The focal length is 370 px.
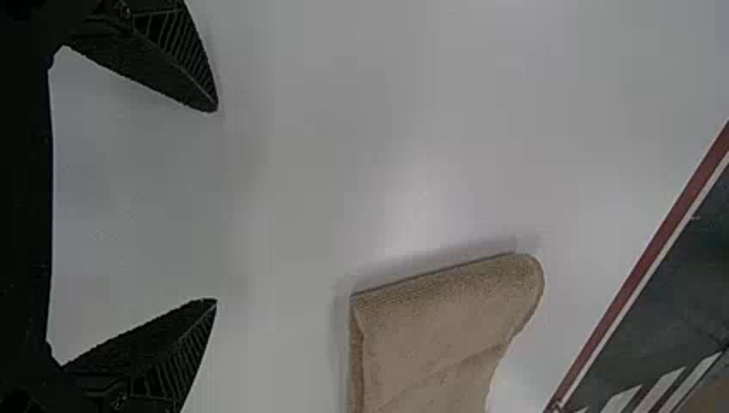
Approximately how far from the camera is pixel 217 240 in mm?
219

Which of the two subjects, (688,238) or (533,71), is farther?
(688,238)

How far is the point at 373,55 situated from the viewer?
0.20 meters

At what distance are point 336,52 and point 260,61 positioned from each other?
0.129 feet

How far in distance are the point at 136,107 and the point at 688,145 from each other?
48.6cm

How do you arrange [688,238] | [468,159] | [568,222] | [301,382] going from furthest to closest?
[688,238]
[568,222]
[301,382]
[468,159]

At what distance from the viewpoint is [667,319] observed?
128.96 inches

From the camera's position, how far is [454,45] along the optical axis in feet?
0.72

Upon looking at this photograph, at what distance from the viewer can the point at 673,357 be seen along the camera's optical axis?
395.2 cm

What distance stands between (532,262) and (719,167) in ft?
9.26

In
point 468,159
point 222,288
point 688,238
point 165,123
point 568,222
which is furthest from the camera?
point 688,238

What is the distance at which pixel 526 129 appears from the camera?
0.28m

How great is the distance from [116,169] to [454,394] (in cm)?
38.6

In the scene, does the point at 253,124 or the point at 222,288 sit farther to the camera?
the point at 222,288

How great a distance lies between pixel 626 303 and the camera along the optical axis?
8.821ft

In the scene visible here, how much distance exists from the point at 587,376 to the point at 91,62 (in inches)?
152.72

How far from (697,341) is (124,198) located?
5.57 m

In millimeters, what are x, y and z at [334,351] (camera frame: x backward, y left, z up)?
(-312, 25, -123)

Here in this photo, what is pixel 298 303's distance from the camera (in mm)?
269

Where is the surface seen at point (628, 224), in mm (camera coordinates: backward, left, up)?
(-414, -296, -22)

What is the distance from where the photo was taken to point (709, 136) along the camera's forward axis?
1.274 ft

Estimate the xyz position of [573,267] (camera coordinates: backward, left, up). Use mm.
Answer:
(-408, -230, -69)

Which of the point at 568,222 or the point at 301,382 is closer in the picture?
the point at 301,382
